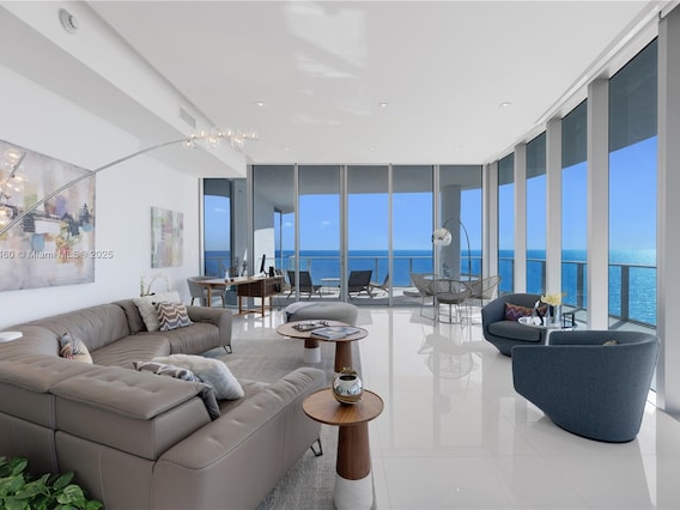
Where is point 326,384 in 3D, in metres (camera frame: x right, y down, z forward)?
(-0.13, 1.25, 3.32)

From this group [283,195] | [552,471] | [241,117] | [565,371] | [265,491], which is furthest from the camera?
[283,195]

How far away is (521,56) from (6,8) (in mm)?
3976

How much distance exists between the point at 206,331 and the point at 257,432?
2.68 meters

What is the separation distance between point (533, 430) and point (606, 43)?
336cm

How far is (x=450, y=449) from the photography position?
2.27 meters

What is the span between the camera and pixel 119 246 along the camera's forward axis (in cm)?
435

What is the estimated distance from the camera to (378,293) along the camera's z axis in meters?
8.07

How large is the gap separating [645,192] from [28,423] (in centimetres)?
534

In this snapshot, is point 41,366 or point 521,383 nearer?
point 41,366

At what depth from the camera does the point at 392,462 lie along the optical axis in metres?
2.14

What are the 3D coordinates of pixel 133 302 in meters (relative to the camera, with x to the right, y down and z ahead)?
(-2.37, 0.54, 3.97)

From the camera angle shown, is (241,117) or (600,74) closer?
(600,74)

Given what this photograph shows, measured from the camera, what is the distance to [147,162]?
5.09 m

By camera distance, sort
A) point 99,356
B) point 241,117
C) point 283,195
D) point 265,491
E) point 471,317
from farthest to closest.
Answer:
point 283,195
point 471,317
point 241,117
point 99,356
point 265,491

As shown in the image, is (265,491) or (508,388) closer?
(265,491)

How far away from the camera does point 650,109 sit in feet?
12.1

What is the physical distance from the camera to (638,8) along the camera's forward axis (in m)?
2.63

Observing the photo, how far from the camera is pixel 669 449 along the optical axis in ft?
7.35

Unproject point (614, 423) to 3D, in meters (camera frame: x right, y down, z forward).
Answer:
(1.84, 1.13, 2.29)

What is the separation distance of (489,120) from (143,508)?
5.40 metres

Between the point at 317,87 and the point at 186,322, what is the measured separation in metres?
3.09

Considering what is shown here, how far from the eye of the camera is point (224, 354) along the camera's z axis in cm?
425
